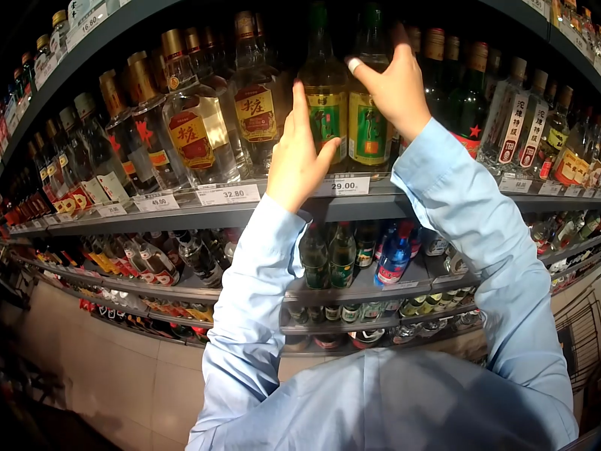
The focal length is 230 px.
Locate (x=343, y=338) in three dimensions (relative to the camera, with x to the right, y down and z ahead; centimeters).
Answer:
(22.0, 59.1, 109.1)

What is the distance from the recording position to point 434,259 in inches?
23.68

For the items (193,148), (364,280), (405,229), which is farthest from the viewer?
(364,280)

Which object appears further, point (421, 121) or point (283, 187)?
point (283, 187)

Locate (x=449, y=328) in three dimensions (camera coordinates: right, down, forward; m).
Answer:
(0.826, 0.584, 1.007)

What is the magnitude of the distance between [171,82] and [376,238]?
524mm

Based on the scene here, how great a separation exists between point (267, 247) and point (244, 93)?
210 mm

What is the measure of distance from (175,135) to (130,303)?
1046 millimetres

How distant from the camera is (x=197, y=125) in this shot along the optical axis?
0.253 metres

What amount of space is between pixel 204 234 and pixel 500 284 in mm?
618

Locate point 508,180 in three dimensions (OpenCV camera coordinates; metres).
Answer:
(0.364, -0.079, 0.275)

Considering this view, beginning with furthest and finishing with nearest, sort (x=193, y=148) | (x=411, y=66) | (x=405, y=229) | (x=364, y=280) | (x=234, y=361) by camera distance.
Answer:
(x=364, y=280), (x=405, y=229), (x=193, y=148), (x=234, y=361), (x=411, y=66)

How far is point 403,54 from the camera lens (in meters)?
0.179

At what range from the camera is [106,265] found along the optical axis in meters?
0.650

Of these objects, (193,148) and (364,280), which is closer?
(193,148)

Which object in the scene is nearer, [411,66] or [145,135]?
[411,66]

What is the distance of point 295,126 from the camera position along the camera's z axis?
263 mm

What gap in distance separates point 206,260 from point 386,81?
55.8 centimetres

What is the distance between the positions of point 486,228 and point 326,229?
1.083 ft

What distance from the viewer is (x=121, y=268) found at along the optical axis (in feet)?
2.082

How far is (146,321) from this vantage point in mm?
1041

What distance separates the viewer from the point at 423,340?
3.565 ft

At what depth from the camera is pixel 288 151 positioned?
0.870 feet
